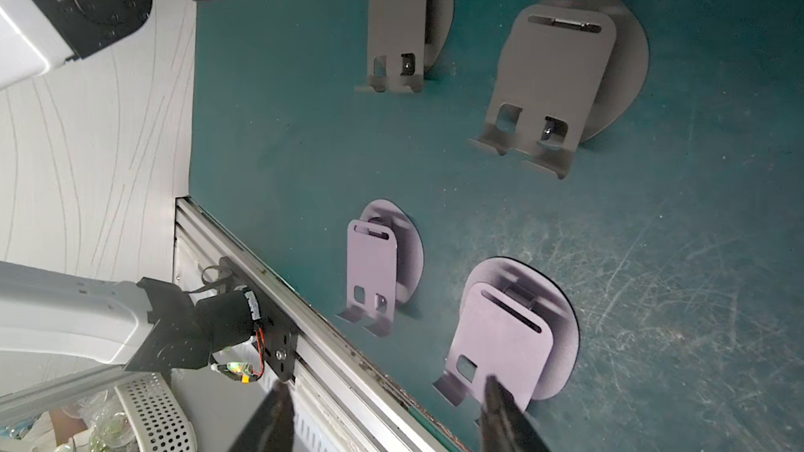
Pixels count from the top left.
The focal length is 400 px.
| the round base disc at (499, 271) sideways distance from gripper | 3.0 in right. |
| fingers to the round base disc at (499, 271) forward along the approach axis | 6.4 in. |
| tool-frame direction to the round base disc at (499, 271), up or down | Down. |
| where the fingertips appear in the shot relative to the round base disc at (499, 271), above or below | Below. |
